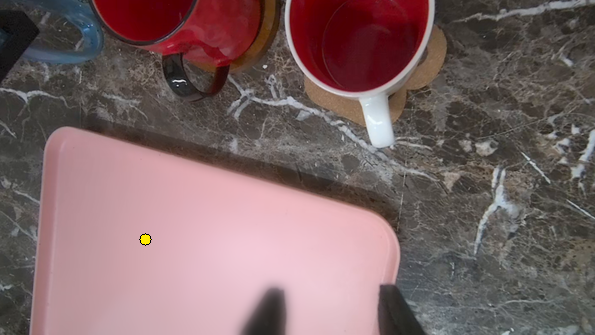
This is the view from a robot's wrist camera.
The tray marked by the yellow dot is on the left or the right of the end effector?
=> In the photo, the tray marked by the yellow dot is found to the left of the gripper.
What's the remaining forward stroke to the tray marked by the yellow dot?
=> Measured along the approach axis, the fingertips are short of the tray marked by the yellow dot by 16.3 cm.
